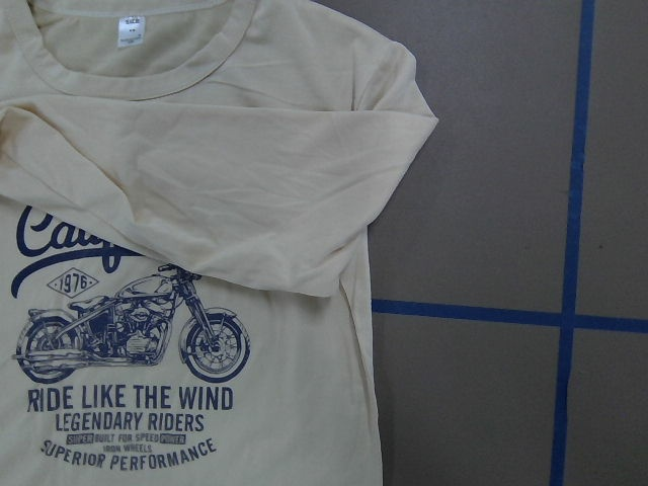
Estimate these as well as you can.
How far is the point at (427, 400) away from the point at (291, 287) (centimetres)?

about 13.4 cm

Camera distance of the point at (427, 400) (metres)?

about 0.348 m

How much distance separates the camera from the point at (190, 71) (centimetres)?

about 36.0 cm

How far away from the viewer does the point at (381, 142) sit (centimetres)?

about 33.8 cm

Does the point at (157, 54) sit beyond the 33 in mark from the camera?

no

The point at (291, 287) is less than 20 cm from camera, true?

no

